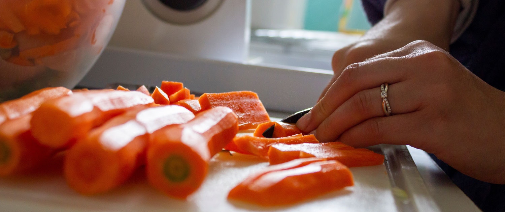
Okay, the knife located at (286, 120) versus the carrot located at (117, 148): which one's closer to the camera? -> carrot
Before I go further, how long is the silver ring located at (384, 99)? Measure in meters. -> 0.019
Give me the depth of the silver ring located at (384, 99). Measure in meters. -> 0.307
how far between the knife located at (286, 120) and the carrot located at (117, 148)
Measure in meters. -> 0.149
